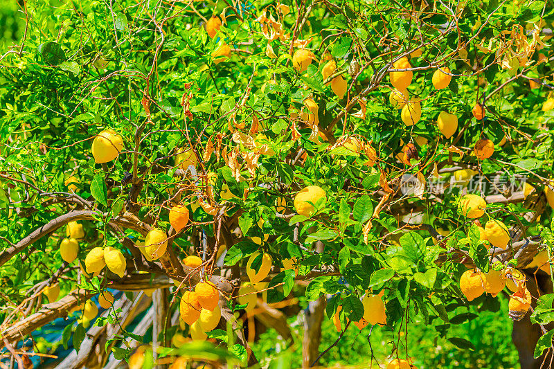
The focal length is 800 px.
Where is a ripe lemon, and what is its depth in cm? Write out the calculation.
Pixel: (307, 197)
Edge pixels: (296, 212), (320, 187)
Apparent size = sqrt((320 - 296)^2 + (212 - 187)^2) = 35 px
Real size ≈ 8.3 cm
Distance = focal length * real size / apparent size = 800 * 8.3 / 35 = 189.7 cm
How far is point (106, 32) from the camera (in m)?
2.390
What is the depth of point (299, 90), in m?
2.103
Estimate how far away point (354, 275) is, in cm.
191.2
